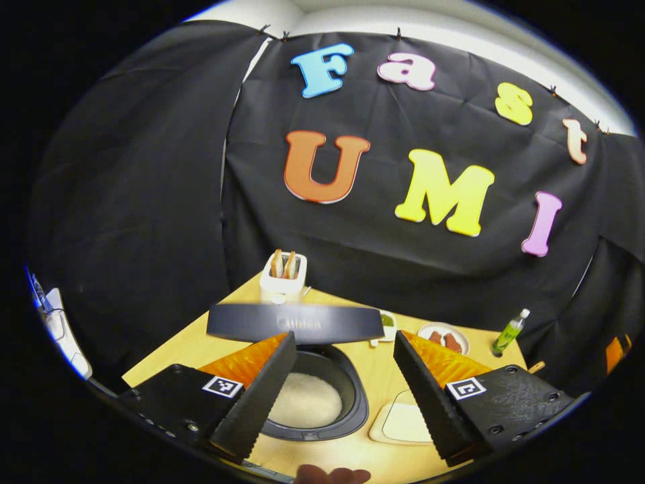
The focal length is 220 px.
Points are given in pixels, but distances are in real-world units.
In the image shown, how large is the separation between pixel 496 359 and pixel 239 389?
2.444ft

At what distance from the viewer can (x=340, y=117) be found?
62.0 cm

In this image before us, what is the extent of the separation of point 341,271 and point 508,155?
2.643 ft

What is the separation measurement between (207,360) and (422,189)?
82.6 cm

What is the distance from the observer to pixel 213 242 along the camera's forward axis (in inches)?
33.26

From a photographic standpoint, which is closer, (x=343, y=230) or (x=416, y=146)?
(x=416, y=146)

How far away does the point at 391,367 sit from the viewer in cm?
43.1

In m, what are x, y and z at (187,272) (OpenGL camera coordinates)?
(-0.572, -0.139, -0.767)

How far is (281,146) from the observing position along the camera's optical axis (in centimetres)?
70.6

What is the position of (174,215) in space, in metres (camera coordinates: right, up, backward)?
(-0.552, 0.110, -0.649)

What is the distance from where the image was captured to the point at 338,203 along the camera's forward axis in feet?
2.380

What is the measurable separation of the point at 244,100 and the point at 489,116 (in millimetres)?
920

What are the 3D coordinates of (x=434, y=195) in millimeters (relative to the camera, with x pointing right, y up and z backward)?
(364, 176, -623)

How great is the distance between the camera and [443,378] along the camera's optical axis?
0.069 metres

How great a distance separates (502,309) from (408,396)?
60.1 cm

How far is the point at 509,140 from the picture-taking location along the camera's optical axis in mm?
449

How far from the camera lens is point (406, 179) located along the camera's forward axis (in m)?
0.636

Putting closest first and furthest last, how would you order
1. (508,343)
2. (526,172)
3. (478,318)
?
(508,343)
(526,172)
(478,318)

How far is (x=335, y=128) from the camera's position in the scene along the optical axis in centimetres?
63.9

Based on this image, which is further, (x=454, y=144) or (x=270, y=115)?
(x=270, y=115)

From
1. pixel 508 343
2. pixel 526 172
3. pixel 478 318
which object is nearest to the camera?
pixel 508 343

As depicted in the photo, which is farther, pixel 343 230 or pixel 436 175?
pixel 343 230

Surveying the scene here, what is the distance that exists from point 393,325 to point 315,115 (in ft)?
2.724
